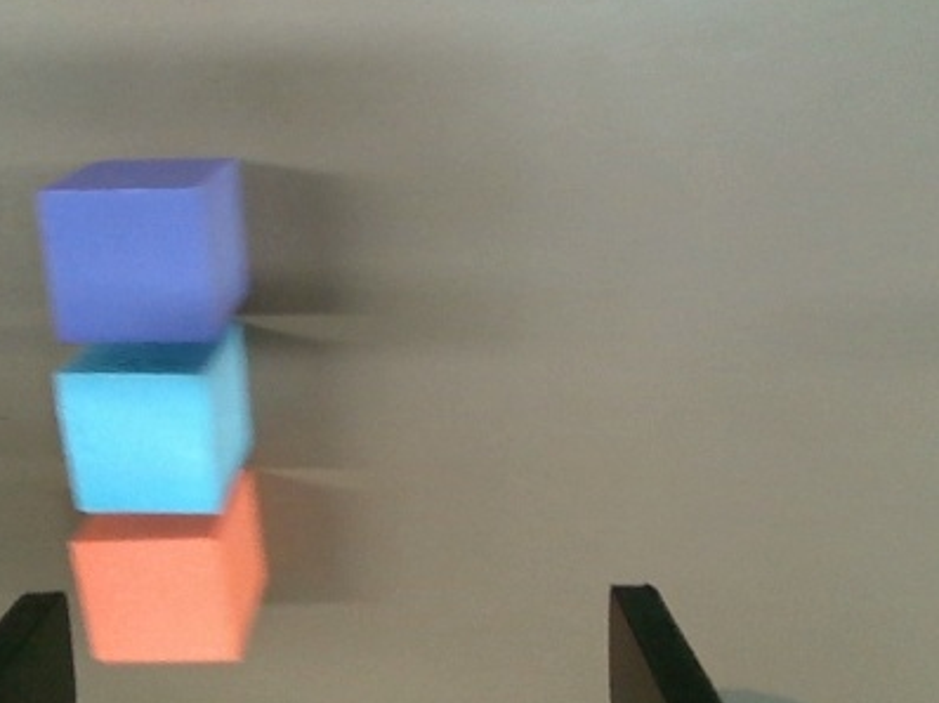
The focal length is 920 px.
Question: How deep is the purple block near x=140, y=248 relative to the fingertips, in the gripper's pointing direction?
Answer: about 18 cm

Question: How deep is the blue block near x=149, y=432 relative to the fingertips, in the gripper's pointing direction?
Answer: about 19 cm

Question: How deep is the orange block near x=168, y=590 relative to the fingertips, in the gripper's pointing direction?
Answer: about 21 cm

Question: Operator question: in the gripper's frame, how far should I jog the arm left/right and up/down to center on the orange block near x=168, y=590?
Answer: 9 cm left, 10 cm down

